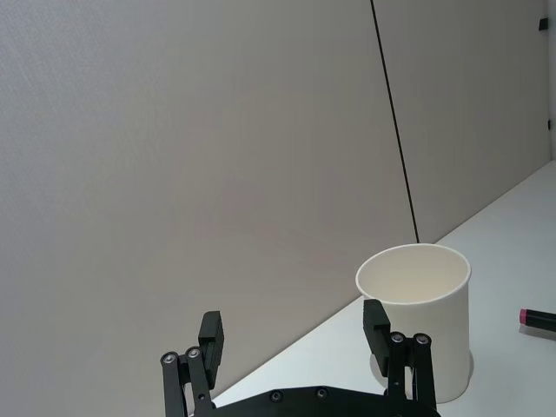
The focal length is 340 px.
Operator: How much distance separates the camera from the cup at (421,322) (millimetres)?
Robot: Close to 244 millimetres.
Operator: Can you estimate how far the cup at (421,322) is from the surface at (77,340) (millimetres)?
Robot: 273 millimetres or so.
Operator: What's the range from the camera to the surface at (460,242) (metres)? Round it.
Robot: 0.49 metres or so.
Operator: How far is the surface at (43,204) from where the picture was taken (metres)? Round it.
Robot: Roughly 0.27 metres from the viewpoint.
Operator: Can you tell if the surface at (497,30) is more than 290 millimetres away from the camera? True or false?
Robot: true
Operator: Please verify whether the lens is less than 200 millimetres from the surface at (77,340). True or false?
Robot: false
